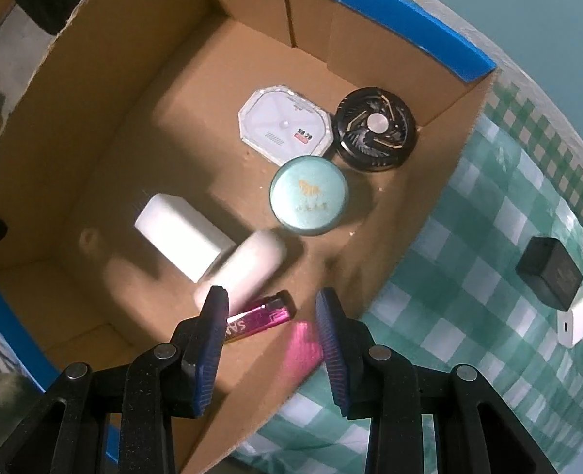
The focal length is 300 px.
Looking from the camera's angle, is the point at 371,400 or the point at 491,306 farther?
the point at 491,306

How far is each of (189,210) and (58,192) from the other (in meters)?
0.132

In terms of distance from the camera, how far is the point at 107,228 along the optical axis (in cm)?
22.9

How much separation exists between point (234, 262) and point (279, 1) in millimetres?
181

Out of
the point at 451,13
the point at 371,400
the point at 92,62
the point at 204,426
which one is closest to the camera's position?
the point at 371,400

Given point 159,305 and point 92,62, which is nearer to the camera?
point 92,62

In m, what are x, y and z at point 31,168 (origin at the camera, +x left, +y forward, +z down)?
(0.192, 0.156, -0.048)

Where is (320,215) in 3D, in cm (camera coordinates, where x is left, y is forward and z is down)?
(-1.5, 15.8, -1.1)

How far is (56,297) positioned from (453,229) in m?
0.343

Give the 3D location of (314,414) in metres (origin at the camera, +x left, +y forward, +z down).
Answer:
(-0.023, 0.230, 0.156)

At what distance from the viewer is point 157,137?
0.734ft

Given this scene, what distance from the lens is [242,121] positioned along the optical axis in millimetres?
200

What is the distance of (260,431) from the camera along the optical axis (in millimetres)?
233

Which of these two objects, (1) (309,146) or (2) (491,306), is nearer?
(1) (309,146)

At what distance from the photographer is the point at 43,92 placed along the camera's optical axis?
128mm

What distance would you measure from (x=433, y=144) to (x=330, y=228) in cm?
7.7

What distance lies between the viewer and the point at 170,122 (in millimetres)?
222

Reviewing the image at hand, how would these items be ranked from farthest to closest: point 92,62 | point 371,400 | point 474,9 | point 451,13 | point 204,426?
point 451,13, point 474,9, point 204,426, point 92,62, point 371,400

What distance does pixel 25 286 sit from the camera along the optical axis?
178mm

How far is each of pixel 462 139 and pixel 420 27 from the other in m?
0.062

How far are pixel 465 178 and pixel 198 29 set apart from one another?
0.885ft

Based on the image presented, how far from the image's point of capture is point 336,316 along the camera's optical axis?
0.097 meters

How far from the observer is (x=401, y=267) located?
0.726 feet
